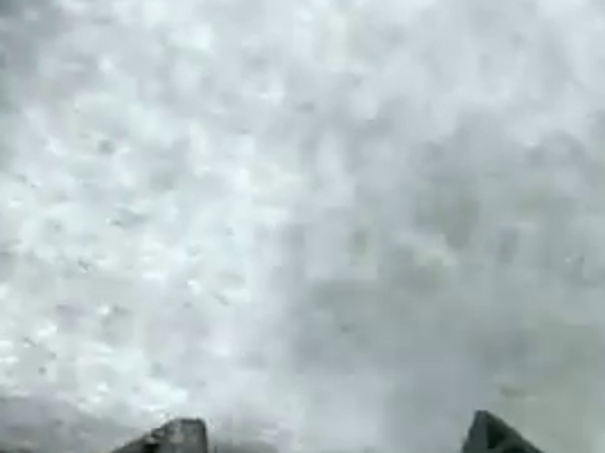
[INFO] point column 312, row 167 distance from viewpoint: 12.9 cm
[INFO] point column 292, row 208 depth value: 13.0 cm
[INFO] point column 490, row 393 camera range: 14.1 cm
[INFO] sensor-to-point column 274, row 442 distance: 14.2 cm
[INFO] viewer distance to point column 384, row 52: 12.5 cm
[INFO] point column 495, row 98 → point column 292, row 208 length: 2.8 cm
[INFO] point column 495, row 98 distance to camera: 12.7 cm
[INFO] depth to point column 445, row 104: 12.7 cm
